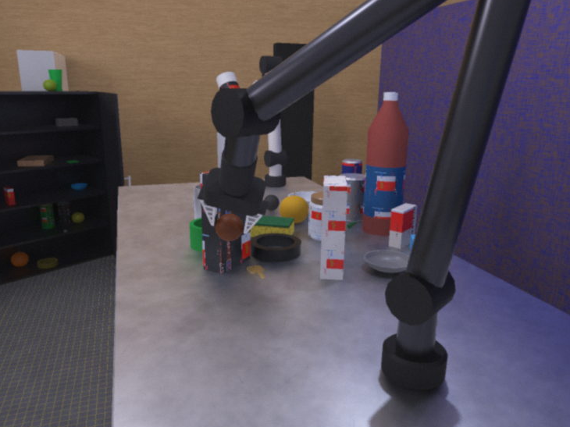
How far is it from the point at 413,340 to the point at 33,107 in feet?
8.524

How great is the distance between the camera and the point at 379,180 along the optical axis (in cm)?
100.1

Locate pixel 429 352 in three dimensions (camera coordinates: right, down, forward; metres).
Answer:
(0.161, 0.155, 0.514)

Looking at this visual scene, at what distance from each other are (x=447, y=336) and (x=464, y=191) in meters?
0.260

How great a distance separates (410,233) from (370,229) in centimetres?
9.7

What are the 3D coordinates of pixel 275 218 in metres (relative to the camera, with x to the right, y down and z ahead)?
(-0.022, 0.012, 1.031)

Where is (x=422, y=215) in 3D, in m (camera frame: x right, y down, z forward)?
(0.143, 0.002, 0.477)

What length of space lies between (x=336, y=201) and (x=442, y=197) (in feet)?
1.026

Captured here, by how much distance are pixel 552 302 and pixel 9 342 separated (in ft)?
6.181

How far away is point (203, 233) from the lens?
0.812m

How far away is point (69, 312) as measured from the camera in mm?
2048

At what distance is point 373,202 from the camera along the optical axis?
1021 millimetres

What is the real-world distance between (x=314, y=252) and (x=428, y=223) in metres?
0.468

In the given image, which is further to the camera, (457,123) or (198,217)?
(198,217)

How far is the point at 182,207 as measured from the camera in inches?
48.98

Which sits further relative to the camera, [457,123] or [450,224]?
[450,224]

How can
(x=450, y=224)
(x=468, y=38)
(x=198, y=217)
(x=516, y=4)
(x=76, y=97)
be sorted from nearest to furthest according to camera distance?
(x=516, y=4), (x=468, y=38), (x=450, y=224), (x=198, y=217), (x=76, y=97)

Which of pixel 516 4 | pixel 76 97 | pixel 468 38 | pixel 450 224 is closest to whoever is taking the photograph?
pixel 516 4

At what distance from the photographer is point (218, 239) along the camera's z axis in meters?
0.797

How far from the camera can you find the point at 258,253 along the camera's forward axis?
879 millimetres

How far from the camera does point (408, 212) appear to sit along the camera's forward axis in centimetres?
94.9

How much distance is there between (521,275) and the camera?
44.82 inches
